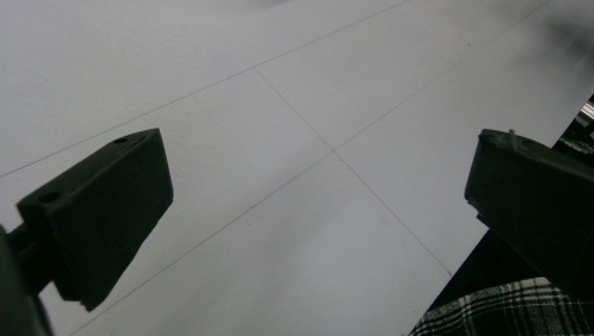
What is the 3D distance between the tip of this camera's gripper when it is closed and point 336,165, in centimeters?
10.3

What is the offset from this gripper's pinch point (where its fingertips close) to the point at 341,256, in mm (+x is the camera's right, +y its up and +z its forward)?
(21, -56, 69)

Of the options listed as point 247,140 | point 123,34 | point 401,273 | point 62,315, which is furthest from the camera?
point 123,34

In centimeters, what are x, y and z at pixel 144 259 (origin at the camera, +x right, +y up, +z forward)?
(-7.8, -4.7, 15.5)

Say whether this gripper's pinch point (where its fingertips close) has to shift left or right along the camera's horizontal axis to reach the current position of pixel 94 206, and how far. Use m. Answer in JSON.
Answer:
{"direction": "left", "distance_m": 0.047}

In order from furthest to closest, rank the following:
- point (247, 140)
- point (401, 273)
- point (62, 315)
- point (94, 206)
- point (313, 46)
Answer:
point (313, 46)
point (247, 140)
point (401, 273)
point (62, 315)
point (94, 206)

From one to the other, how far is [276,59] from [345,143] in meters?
0.091

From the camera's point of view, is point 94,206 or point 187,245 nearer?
point 94,206

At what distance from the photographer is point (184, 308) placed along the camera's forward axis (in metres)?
0.148

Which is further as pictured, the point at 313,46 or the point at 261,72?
the point at 313,46

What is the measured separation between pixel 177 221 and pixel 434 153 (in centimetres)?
18.7

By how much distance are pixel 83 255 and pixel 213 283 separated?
0.104 metres

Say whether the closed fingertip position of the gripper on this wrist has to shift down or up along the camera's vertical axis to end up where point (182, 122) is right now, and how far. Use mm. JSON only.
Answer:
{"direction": "up", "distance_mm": 26}

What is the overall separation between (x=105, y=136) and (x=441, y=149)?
23.5 centimetres

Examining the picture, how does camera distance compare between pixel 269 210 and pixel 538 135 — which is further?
pixel 538 135

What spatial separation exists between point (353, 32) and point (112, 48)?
7.93 inches

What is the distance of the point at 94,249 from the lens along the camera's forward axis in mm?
64

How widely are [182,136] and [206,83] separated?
0.049 m

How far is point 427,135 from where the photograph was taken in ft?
0.785

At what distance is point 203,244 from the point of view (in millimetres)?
165

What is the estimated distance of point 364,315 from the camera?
16.3 centimetres

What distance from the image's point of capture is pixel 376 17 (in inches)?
11.92

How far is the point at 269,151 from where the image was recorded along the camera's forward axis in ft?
0.664

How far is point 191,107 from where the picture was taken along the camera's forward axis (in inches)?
8.16

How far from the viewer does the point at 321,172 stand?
0.202 m

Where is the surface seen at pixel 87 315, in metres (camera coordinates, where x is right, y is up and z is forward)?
(-0.097, -0.068, 0.139)

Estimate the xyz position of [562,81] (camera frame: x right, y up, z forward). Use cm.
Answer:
(27.4, 8.9, 31.1)
